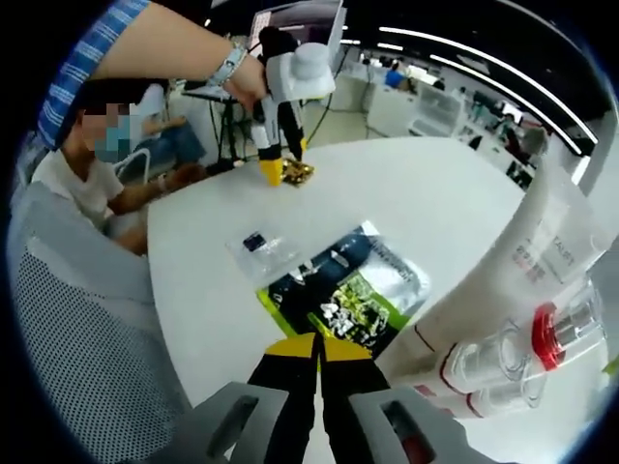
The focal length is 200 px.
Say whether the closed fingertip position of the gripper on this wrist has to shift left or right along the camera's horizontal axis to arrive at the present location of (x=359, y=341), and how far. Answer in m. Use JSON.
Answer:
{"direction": "right", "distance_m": 0.022}

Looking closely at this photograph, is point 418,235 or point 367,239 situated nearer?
point 367,239

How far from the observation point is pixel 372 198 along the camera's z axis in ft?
0.994

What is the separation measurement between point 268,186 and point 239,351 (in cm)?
23.0

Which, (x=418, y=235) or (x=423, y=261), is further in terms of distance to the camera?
(x=418, y=235)

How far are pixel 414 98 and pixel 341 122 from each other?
3.727 feet

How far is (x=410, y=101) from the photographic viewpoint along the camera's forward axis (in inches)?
70.51

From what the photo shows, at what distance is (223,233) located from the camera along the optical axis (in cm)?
22.6

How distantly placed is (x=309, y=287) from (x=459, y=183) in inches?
17.94

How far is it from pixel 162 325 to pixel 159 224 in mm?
150

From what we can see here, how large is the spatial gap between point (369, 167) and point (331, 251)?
223 millimetres

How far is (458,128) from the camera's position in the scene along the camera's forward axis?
1250 mm

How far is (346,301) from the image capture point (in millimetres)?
188

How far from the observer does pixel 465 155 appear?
0.600 metres

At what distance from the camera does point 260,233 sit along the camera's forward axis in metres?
0.232

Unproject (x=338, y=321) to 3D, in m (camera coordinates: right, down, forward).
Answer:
(0.014, 0.072, 0.175)

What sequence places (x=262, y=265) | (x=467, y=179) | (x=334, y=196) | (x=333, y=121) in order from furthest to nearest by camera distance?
(x=333, y=121), (x=467, y=179), (x=334, y=196), (x=262, y=265)

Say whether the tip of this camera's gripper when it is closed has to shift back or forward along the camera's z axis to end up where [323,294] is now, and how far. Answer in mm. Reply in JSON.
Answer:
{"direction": "forward", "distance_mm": 63}

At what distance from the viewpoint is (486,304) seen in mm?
85

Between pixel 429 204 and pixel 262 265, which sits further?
pixel 429 204

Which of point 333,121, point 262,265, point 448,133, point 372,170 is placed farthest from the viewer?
point 333,121

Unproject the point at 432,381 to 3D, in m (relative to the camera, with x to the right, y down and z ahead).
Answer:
(0.066, 0.083, 0.087)

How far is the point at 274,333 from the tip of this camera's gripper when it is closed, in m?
0.069

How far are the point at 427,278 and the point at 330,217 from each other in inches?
5.64

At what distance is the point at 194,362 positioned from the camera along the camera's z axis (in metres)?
0.132

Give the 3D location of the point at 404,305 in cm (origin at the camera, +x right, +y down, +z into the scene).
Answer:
(8.4, 6.5, 18.9)

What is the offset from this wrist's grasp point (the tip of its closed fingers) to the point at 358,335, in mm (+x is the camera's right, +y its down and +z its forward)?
(21, 29, 40)
